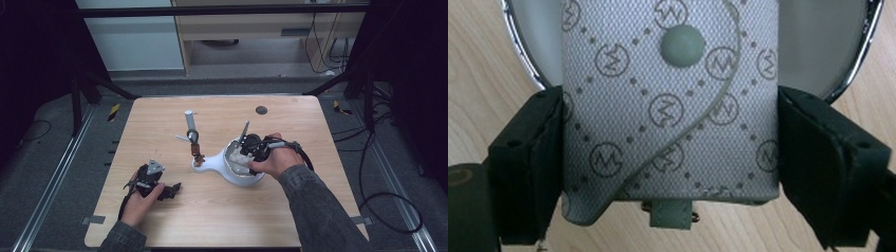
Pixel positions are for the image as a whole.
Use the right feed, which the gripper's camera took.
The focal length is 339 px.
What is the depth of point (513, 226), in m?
0.070
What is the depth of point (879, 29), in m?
0.235
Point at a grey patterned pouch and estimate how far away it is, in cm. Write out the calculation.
Pixel: (669, 56)
Edge pixels: (563, 62), (775, 62)
Span in the image = 775 − 563 = 212 px
Physical span ≈ 5.4 cm
Depth = focal length × physical span ÷ span in the image = 339 × 5.4 ÷ 212 = 8.6 cm
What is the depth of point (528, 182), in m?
0.067
